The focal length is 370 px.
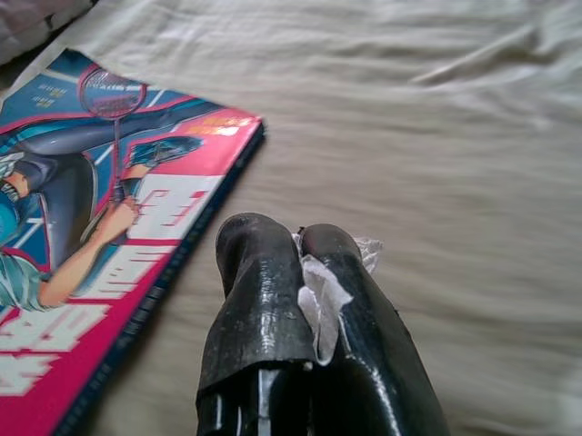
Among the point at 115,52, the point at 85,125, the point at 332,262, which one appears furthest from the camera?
the point at 115,52

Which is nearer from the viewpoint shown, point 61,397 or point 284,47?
point 61,397

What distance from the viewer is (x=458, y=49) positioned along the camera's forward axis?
29.6 cm

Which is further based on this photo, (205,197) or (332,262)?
(205,197)

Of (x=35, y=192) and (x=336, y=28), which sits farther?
(x=336, y=28)

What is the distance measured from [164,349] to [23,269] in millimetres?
77

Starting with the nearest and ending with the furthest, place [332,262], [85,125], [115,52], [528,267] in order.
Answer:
[332,262] → [528,267] → [85,125] → [115,52]

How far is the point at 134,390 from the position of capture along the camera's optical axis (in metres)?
0.149

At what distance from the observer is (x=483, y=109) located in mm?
254

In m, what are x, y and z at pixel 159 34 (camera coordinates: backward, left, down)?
(-0.301, 0.107, -0.150)

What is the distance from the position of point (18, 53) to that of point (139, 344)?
253mm

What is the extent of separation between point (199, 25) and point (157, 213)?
0.202 m

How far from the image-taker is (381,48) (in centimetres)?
29.6

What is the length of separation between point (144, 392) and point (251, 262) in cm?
11.1

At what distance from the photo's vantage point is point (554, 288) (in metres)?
0.175

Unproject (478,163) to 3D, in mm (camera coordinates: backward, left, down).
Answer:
(-224, -117, -32)

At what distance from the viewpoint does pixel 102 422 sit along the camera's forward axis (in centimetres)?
14.3

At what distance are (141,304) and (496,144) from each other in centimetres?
22.8

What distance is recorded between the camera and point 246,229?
0.299ft

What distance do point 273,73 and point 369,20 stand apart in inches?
4.52

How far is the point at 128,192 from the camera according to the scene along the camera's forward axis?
0.639ft

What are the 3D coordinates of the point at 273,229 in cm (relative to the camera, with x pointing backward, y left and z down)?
(-8.9, 0.4, 0.3)

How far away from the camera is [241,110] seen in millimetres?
247
